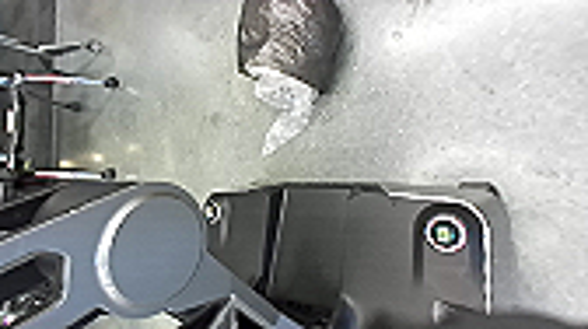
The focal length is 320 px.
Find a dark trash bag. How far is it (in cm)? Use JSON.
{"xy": [292, 33], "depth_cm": 81.1}
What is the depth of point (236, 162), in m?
1.140
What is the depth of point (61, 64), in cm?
212.6
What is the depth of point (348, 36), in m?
0.909
